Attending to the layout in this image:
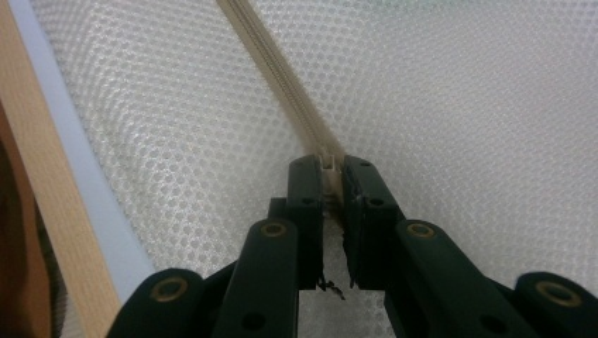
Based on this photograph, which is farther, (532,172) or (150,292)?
(532,172)

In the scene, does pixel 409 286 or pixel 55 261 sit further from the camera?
pixel 55 261

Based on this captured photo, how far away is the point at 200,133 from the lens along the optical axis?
0.108m

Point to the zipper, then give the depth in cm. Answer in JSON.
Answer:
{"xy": [275, 69], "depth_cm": 12.3}

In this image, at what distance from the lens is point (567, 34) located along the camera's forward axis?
5.96 inches

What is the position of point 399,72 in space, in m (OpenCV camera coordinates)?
(0.044, -0.042, 0.134)

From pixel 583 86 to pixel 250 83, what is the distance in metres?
0.159

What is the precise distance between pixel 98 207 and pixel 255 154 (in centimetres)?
6.3

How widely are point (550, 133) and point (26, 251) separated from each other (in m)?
0.282

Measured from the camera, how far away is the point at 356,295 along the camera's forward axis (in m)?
0.092

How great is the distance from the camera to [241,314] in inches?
1.94

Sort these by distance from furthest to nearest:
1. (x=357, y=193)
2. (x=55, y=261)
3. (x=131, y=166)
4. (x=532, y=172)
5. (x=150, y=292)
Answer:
(x=55, y=261), (x=532, y=172), (x=131, y=166), (x=357, y=193), (x=150, y=292)

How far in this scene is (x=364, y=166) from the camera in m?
0.094

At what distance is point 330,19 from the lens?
0.139 metres

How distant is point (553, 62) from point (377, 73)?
3.77 inches

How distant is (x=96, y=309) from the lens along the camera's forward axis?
0.109 meters

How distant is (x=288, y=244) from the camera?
66mm

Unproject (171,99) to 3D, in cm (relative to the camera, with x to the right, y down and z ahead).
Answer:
(-4.7, -2.6, 11.3)
